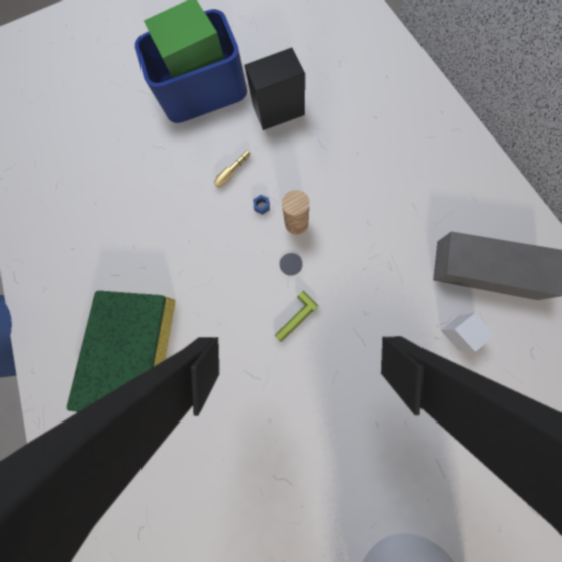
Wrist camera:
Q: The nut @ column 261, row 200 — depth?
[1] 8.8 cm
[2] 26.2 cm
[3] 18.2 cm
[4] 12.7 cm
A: 2
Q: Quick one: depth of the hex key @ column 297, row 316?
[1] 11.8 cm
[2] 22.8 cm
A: 2
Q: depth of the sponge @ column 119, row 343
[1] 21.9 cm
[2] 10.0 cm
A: 1
